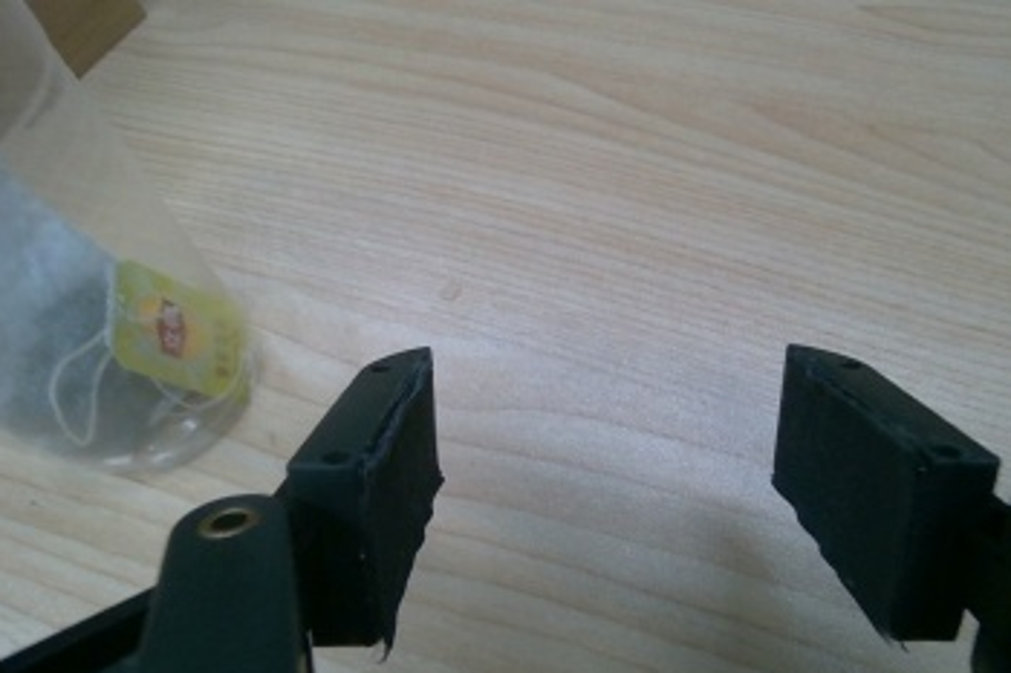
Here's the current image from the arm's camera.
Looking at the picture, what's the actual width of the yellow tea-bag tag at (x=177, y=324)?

The estimated width of the yellow tea-bag tag at (x=177, y=324) is 3.0 cm.

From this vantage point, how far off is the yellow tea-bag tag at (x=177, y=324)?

In this image, the depth of the yellow tea-bag tag at (x=177, y=324) is roughly 13.4 cm.

